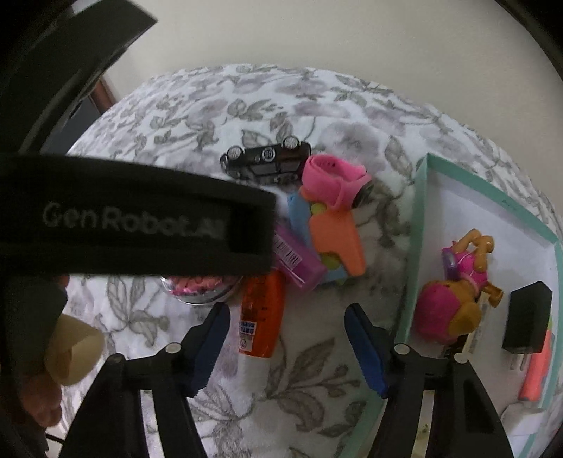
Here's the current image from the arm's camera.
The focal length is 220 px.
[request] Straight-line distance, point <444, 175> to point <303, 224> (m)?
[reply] 0.137
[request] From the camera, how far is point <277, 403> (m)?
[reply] 0.108
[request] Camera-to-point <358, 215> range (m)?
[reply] 0.154
